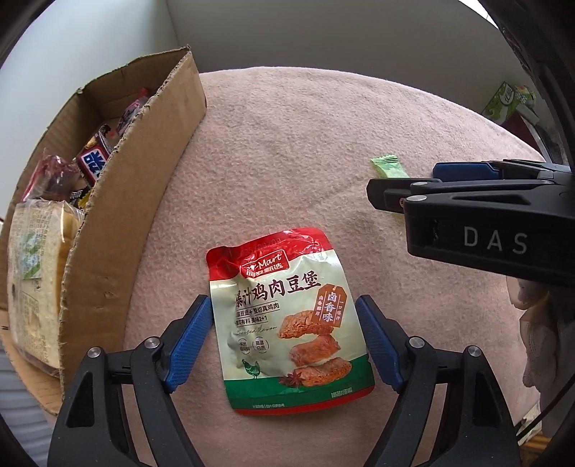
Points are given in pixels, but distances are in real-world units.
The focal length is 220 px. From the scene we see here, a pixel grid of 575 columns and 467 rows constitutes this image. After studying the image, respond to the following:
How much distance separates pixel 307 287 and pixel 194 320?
51mm

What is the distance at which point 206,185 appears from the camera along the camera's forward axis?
0.408ft

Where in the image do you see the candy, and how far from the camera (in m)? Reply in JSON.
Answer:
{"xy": [390, 167], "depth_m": 0.127}

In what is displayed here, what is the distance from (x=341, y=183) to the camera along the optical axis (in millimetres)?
125

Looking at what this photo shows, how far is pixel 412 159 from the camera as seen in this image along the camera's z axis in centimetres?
13.3

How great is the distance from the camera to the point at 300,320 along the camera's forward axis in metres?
0.090

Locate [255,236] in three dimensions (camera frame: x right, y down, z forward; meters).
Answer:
(-0.014, -0.001, 0.115)

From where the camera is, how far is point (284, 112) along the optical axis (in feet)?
0.472

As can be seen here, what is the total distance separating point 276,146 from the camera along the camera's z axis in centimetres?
13.3

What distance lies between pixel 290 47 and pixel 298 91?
48.4cm

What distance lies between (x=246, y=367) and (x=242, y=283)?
0.040 m

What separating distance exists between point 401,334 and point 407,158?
0.391 ft

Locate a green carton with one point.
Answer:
(506, 101)

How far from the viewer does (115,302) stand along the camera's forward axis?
0.087 meters

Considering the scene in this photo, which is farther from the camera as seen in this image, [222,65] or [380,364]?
[222,65]

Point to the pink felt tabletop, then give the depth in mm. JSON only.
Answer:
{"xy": [288, 144], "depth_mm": 134}

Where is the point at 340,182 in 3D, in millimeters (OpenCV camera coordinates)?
(33, -33, 125)

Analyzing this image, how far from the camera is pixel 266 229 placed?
116 mm

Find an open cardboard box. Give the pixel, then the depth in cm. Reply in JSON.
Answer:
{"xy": [144, 187], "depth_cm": 9.8}

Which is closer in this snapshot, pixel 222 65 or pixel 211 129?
pixel 211 129

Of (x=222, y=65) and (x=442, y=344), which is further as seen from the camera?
(x=222, y=65)
